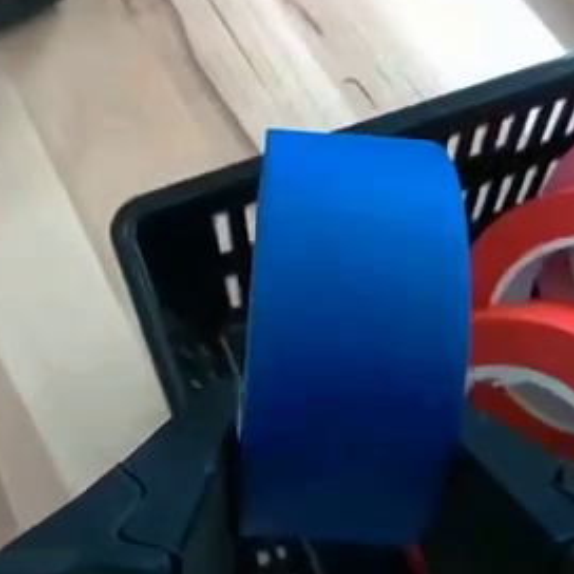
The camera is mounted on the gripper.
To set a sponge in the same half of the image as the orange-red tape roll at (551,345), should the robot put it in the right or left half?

right

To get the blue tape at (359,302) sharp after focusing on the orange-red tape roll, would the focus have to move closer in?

yes

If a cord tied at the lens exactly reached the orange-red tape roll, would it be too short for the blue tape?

no

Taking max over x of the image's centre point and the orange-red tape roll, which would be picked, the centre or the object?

the object

